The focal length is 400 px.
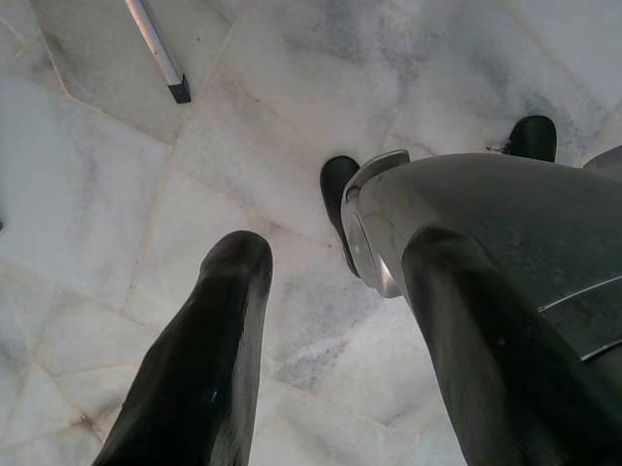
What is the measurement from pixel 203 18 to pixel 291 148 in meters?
0.212

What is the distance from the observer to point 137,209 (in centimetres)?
59.5

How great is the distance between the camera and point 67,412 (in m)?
0.662

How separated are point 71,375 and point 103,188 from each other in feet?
1.044

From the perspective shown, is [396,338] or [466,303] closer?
[466,303]

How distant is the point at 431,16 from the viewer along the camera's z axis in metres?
0.549

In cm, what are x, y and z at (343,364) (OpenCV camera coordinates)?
(4.9, 21.5, 64.6)

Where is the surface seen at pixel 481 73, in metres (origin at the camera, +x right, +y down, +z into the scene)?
(0.241, -0.230, 0.563)

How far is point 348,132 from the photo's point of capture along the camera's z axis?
1.890 feet

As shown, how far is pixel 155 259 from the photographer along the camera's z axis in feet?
2.004

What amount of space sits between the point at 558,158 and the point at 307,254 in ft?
1.324

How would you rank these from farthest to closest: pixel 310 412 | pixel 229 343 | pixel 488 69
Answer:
pixel 310 412, pixel 488 69, pixel 229 343

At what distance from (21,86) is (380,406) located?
2.404 ft

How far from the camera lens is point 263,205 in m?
0.594

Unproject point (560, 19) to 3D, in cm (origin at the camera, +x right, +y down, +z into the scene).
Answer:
(34.7, -30.0, 55.2)

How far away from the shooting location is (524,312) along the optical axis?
0.216 ft

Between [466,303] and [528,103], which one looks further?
[528,103]

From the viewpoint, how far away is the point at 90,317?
630 millimetres

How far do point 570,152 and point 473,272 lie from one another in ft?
2.074

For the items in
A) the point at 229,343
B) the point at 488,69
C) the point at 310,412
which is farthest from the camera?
the point at 310,412

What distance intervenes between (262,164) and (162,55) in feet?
0.639

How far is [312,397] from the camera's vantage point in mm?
657
